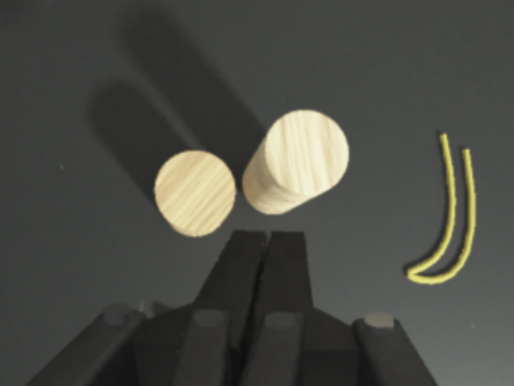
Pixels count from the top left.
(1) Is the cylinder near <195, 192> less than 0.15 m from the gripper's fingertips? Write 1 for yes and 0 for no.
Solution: 1
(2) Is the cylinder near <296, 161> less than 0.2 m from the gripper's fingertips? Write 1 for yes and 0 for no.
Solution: 1
